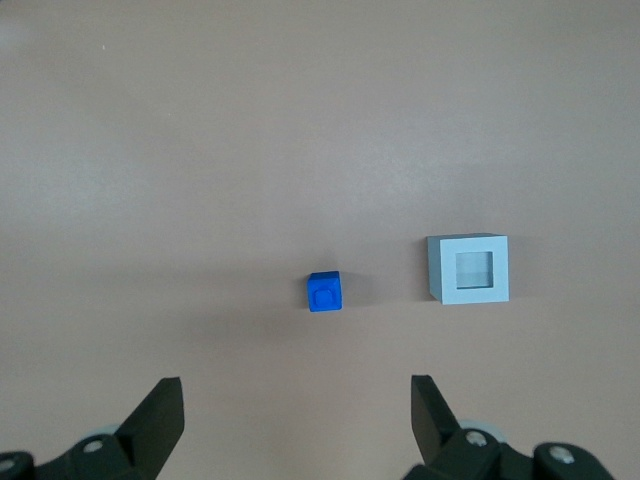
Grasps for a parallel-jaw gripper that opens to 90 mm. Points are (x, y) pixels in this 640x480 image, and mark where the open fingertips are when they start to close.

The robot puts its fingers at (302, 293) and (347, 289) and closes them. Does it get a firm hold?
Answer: Yes

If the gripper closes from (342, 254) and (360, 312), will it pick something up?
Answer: No

